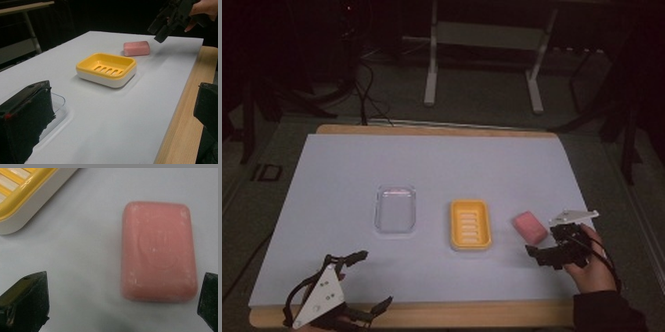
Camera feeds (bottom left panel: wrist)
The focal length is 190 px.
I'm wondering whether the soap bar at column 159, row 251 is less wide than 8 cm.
Yes
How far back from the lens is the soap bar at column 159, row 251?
Approximately 13.9 cm
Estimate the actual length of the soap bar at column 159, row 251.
Approximately 7.8 cm
